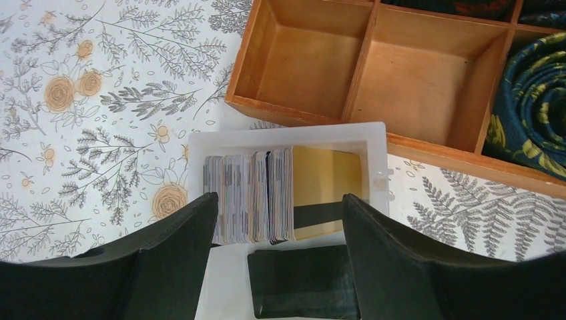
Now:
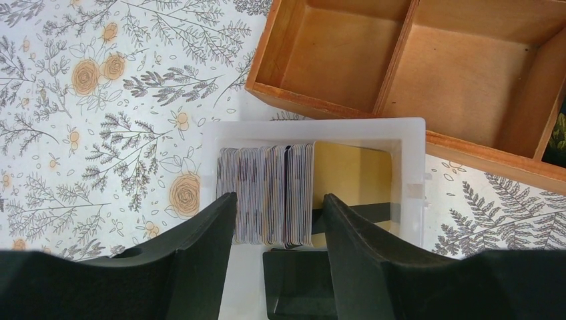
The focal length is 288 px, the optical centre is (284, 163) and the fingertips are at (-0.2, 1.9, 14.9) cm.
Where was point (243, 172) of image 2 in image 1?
[228, 177]
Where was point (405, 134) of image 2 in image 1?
[369, 137]
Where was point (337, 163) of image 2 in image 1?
[313, 165]
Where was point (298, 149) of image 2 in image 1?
[278, 153]
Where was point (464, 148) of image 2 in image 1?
[420, 146]
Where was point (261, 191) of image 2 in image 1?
[245, 193]
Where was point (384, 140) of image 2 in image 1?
[352, 143]
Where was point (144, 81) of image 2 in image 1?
[122, 96]
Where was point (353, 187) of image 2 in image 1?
[328, 186]
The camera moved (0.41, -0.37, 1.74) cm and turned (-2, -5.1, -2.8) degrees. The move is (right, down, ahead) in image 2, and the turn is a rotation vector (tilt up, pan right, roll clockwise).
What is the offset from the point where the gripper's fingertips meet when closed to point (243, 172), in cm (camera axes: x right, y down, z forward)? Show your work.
Same point in image 1: (228, 177)
Lens distortion: small
Corrected for the turn = (228, 177) rotated by (2, 5.1, 2.8) degrees = (254, 165)
Shift in x = 254 - 243 = 11 px
Pixels from centre = 254 - 284 = -30 px
Depth = (focal length × move right - pixels from centre × move ahead) / shift = (288 × 0.41 - (-30) × 1.74) / 11 = (118.08 - (-52.2)) / 11 = 170.28 / 11 = 15.5 cm
Right of the camera = (x - centre x) × depth / focal length = (243 - 284) × 15.5 / 288 = -2.2 cm
Down from the camera = (y - centre y) × depth / focal length = (172 - 163) × 15.5 / 288 = 0.5 cm
From the fingertips = (right, down, depth) - fingertips = (-2.2, 0.5, 15.5) - (-0.2, 1.9, 14.9) = (-2.0, -1.4, 0.6) cm
Between the fingers? maybe
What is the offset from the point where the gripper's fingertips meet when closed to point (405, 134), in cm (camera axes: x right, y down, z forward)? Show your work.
Same point in image 1: (369, 137)
Lens distortion: small
Corrected for the turn = (369, 137) rotated by (2, 5.1, 2.8) degrees = (400, 131)
Shift in x = 400 - 405 = -5 px, too small to triangulate
Depth ≈ 13.6 cm
Right of the camera = (x - centre x) × depth / focal length = (405 - 284) × 13.6 / 288 = 5.7 cm
Down from the camera = (y - centre y) × depth / focal length = (134 - 163) × 13.6 / 288 = -1.4 cm
From the fingertips = (right, down, depth) - fingertips = (5.7, -1.4, 13.6) - (-0.2, 1.9, 14.9) = (5.9, -3.3, -1.3) cm
Between the fingers? no
